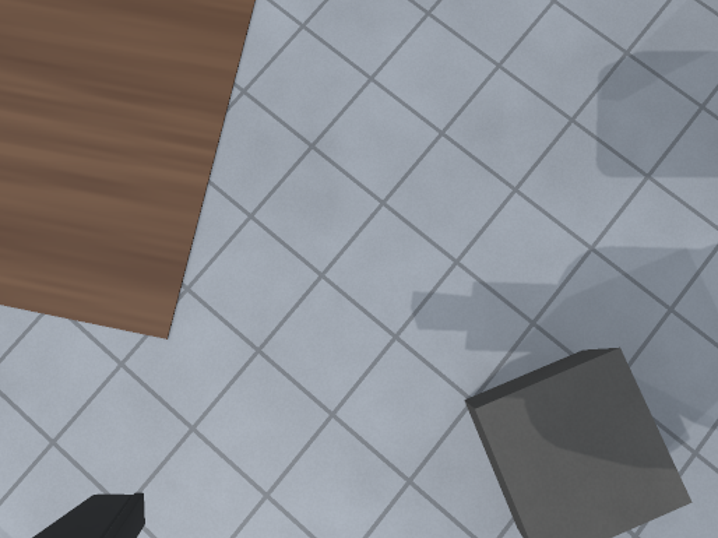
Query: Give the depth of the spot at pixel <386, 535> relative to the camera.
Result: 23.0 centimeters.
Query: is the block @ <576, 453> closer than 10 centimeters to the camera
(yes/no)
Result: No.
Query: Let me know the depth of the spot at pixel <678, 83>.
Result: 24.1 centimeters.
